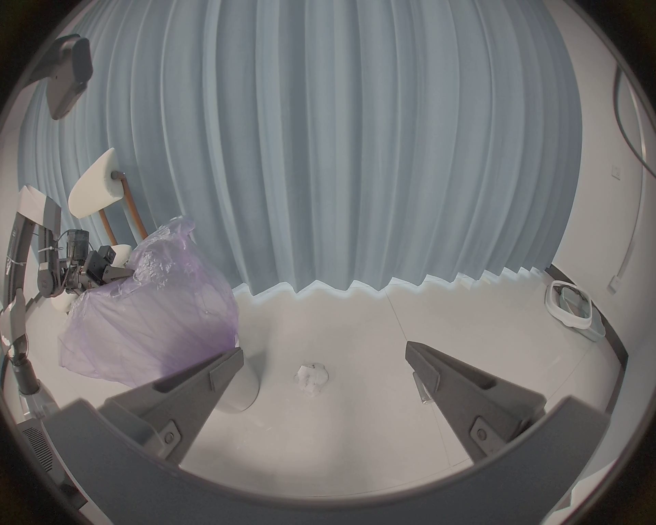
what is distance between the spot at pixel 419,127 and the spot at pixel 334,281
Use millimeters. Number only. 695
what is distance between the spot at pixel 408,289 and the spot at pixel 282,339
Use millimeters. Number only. 612
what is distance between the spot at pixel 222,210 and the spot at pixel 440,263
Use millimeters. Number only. 1001
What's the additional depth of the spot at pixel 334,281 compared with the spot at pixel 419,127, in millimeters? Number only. 365
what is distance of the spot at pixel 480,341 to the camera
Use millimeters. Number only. 525
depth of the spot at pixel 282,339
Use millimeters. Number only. 634
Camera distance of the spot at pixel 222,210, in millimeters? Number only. 650
